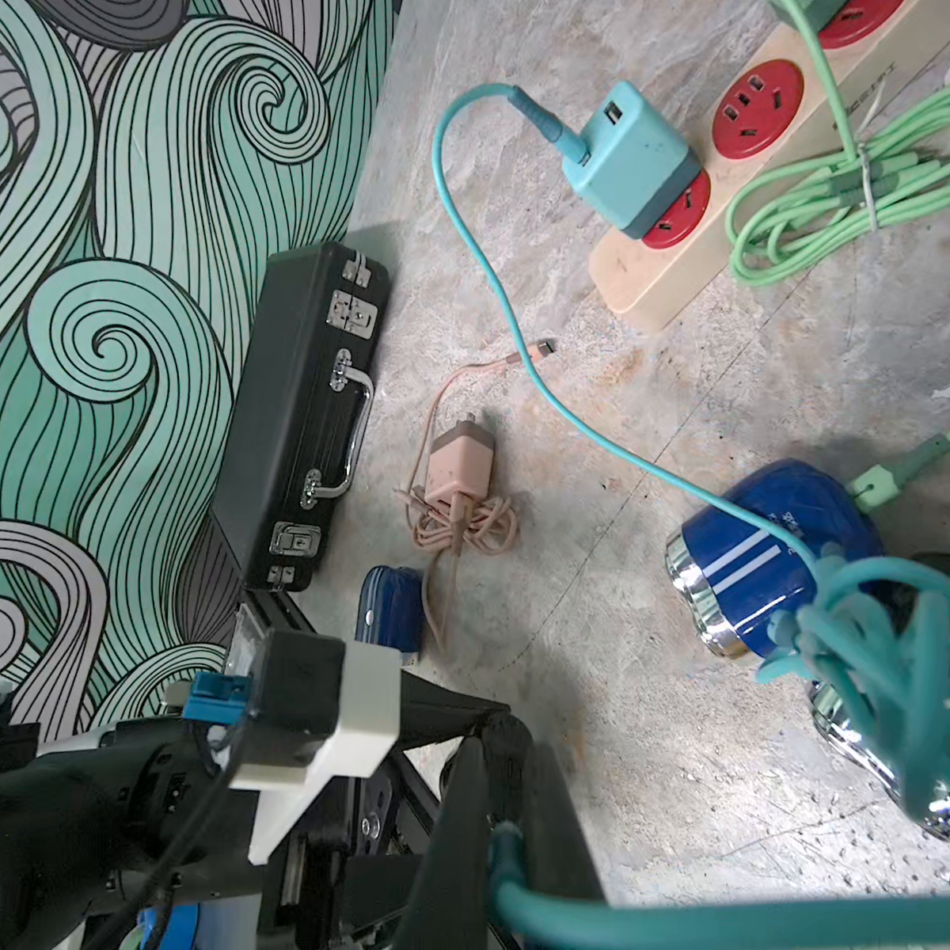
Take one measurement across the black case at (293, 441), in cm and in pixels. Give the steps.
Physical size ≈ 29.4 cm
Opposite edges: (260, 589), (339, 244)
Size in the image = sqrt((339 - 260)^2 + (589 - 244)^2) = 354 px
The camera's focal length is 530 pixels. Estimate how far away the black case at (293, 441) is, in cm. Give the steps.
Distance from the camera = focal length * physical size / size in the image = 530 * 29.4 / 354 = 44.0 cm
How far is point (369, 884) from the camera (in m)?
0.209
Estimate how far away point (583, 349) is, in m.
0.309
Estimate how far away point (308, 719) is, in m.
0.160
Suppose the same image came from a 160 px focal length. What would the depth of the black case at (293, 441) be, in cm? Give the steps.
Distance from the camera = focal length * physical size / size in the image = 160 * 29.4 / 354 = 13.3 cm
